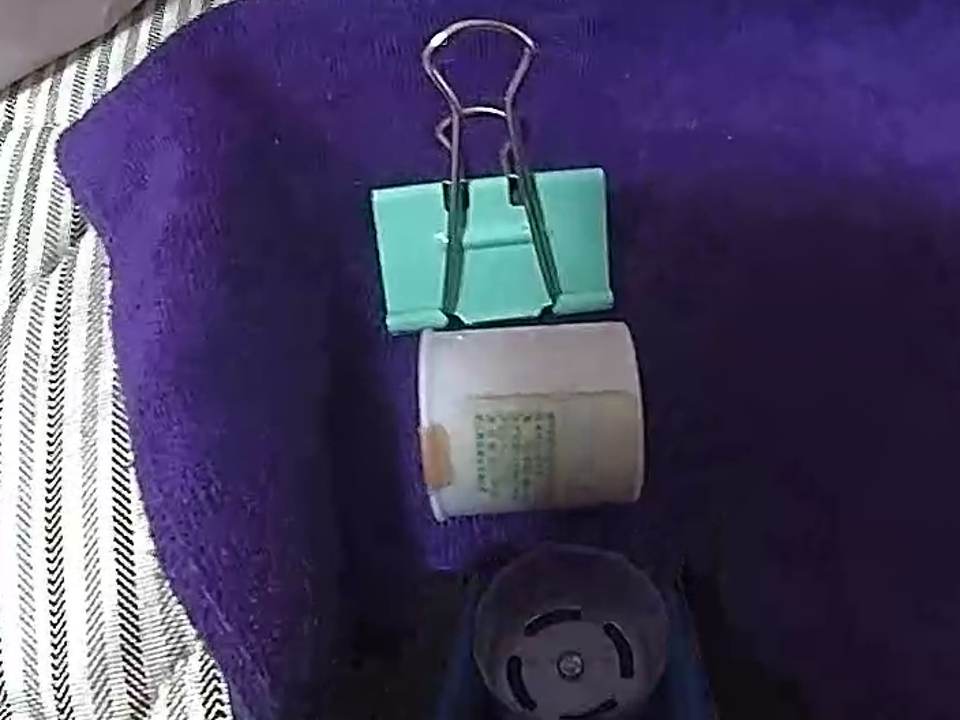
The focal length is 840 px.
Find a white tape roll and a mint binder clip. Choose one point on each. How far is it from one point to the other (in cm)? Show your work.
White tape roll: pixel (531, 417), depth ≈ 11.5 cm
Mint binder clip: pixel (509, 246), depth ≈ 14.5 cm
Offset across the image ≈ 2.9 cm
Depth offset = 14.5 - 11.5 = 3.0 cm
Straight-line distance = √(offset across the image² + depth offset²) = √(2.9² + 3.0²) = 4.2 cm
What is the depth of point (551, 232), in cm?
14.6
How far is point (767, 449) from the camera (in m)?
0.142
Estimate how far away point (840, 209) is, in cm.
17.0
